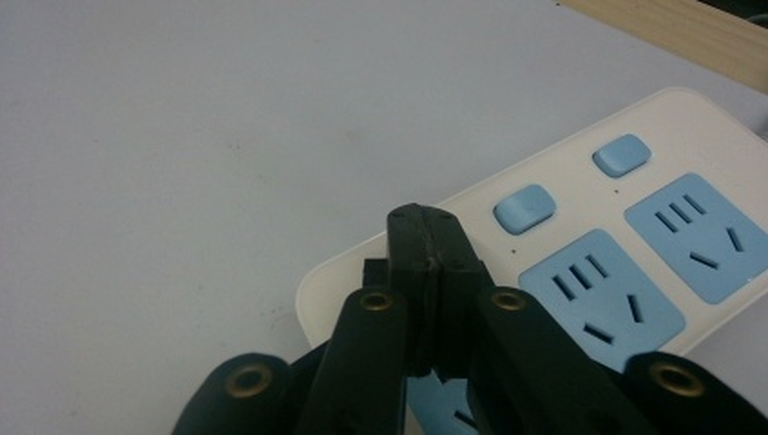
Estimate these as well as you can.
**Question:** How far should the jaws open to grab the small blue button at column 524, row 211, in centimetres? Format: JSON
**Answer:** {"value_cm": 1.1}

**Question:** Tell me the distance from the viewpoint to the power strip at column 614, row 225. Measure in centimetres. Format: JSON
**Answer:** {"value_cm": 11.7}

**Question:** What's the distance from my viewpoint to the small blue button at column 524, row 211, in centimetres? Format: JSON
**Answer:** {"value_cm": 11.7}

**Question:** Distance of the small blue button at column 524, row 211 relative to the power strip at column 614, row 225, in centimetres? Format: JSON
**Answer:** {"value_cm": 2.8}

